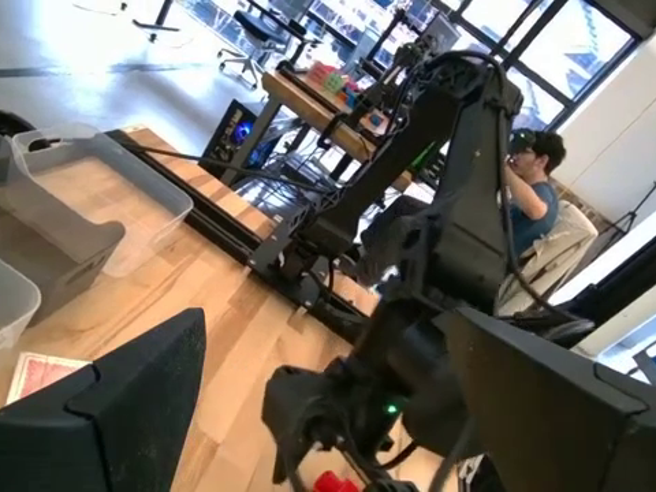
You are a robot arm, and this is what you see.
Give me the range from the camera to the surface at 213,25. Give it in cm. 440.8 centimetres.
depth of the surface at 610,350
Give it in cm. 438.5 centimetres.
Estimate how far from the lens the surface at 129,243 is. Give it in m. 0.498 metres.
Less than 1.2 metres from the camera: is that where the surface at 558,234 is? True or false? False.
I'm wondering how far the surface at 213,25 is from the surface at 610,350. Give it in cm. 501.9 centimetres.
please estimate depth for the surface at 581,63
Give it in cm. 428.6 centimetres.
